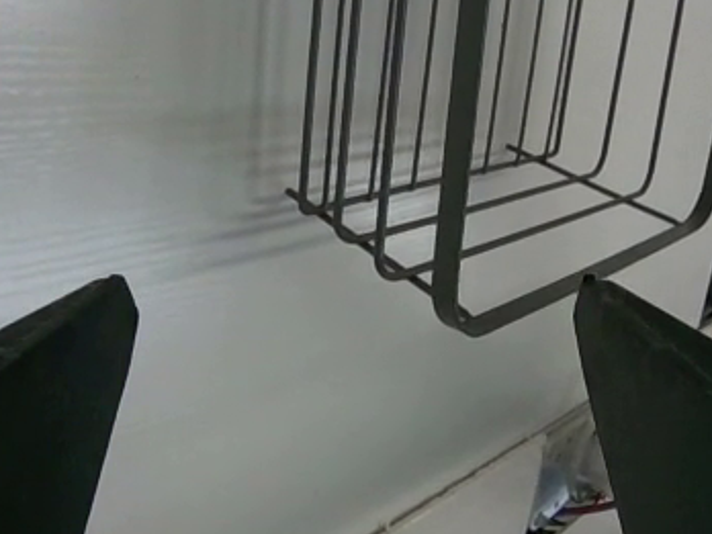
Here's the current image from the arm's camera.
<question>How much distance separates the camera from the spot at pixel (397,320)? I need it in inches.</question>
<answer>17.5 inches</answer>
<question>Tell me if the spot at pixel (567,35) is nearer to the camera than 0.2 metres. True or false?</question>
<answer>false</answer>
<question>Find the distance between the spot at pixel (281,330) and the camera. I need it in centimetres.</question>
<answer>37.9 centimetres</answer>
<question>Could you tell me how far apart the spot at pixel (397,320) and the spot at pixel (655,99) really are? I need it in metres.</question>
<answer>0.310 metres</answer>
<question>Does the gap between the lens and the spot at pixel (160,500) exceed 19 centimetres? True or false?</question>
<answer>true</answer>
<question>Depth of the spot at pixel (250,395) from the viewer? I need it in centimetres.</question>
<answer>38.0 centimetres</answer>
